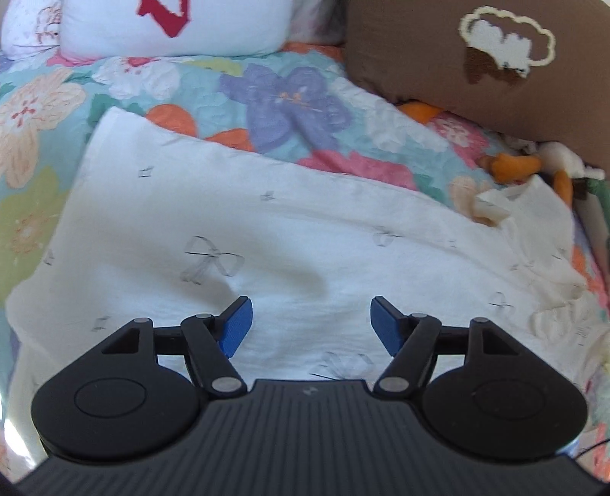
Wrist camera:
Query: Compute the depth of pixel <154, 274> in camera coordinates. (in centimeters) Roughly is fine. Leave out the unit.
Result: 16
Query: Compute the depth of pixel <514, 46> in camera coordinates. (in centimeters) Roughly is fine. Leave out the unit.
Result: 23
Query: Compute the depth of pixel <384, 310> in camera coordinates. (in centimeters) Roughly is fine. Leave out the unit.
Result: 12
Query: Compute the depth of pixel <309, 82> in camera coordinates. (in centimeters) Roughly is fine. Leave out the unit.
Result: 29
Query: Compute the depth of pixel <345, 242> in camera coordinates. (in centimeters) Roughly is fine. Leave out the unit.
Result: 19
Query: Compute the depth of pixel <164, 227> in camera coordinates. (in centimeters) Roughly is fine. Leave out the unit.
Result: 17
